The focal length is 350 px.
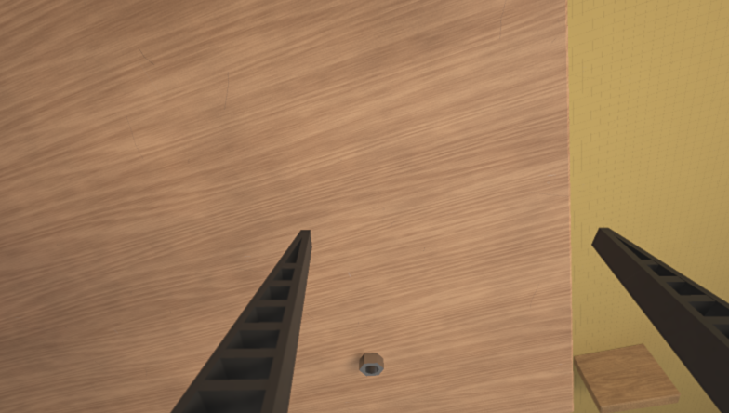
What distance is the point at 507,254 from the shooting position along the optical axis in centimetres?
25.3

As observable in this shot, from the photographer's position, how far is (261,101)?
0.628ft

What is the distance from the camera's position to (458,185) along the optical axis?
0.22 metres

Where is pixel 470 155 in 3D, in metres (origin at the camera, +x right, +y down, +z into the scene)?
(0.063, -0.030, 0.210)

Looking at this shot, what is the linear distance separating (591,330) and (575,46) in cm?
109.1

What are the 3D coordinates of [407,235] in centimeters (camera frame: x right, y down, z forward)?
(3.0, 2.0, 24.4)

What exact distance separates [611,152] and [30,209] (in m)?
1.14

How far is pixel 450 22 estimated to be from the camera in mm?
170

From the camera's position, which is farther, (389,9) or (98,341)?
(98,341)

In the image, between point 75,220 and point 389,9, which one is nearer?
point 389,9

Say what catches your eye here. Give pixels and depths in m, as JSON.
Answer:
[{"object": "nut", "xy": [371, 364], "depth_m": 0.310}]

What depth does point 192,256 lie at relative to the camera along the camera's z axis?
254 millimetres

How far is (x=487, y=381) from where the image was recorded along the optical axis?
1.131 ft

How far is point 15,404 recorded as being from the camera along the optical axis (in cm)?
36.6

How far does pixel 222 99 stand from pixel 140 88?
4.3 cm

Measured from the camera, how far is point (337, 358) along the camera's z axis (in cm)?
32.3

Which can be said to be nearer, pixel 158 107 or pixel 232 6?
pixel 232 6

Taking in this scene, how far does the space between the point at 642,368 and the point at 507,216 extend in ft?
5.20
